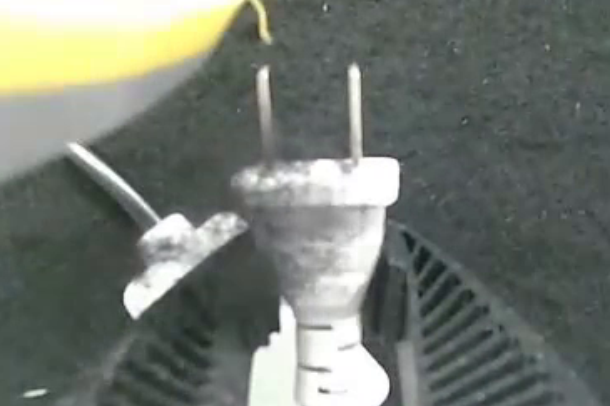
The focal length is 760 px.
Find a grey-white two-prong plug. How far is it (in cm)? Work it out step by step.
Pixel: (315, 214)
Endpoints: (246, 217), (380, 248)
Apparent span = √((380 − 246)² + (248 − 217)²) = 138 px
Real span ≈ 2.1 cm
Distance from the camera = focal length × real span ÷ apparent span = 760 × 2.1 ÷ 138 = 11.6 cm
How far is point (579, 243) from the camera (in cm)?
18.2
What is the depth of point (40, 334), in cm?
15.6
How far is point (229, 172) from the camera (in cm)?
17.1
